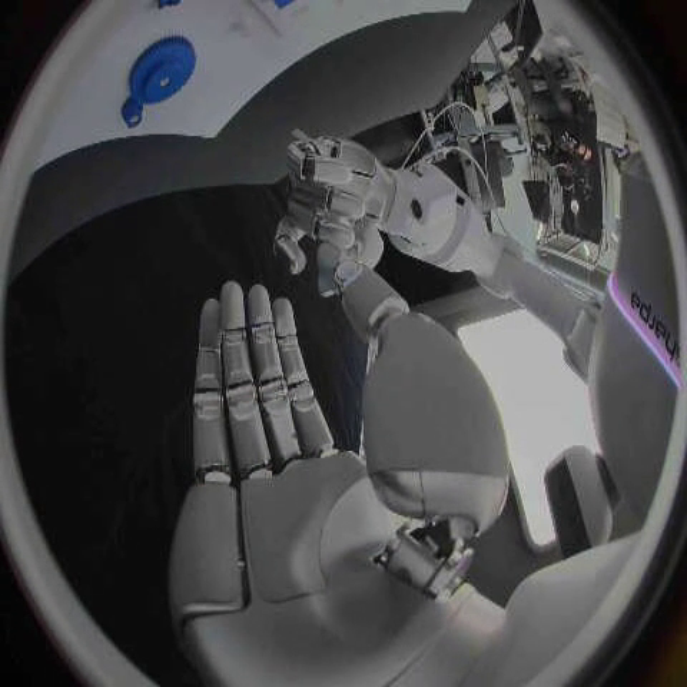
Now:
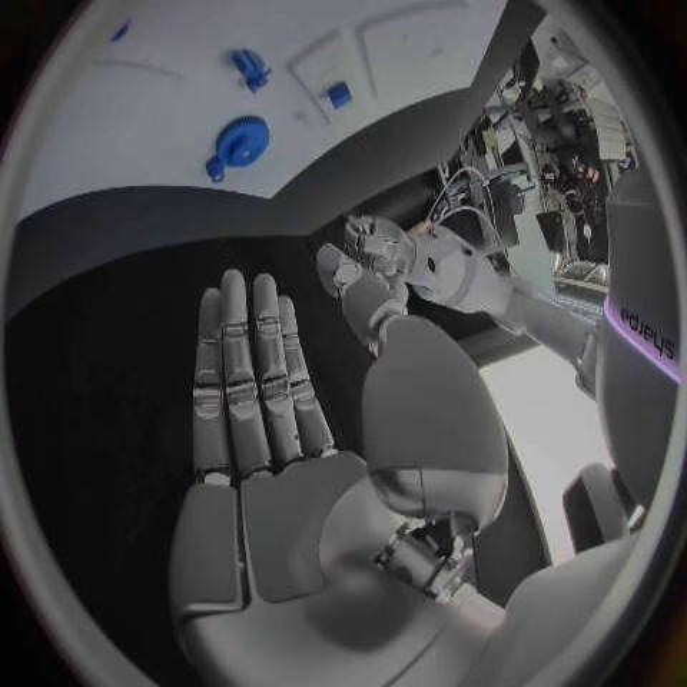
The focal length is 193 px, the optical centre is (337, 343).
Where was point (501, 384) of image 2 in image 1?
[479, 343]
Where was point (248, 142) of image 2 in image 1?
[165, 67]
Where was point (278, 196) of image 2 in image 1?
[223, 133]
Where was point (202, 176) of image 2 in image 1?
[118, 124]
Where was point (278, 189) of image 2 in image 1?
[222, 125]
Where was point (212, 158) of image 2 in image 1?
[127, 99]
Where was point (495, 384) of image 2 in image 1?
[474, 343]
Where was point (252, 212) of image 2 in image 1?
[198, 158]
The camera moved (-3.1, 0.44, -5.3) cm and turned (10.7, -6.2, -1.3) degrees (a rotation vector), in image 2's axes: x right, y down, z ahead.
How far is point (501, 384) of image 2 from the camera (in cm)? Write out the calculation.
Same point in image 1: (479, 343)
Lens distortion: too large to triangulate
Depth by eye ≈ 202.8 cm
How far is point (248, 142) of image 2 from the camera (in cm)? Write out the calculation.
Same point in image 1: (165, 67)
Lens distortion: too large to triangulate
Depth by eye ≈ 14.2 cm
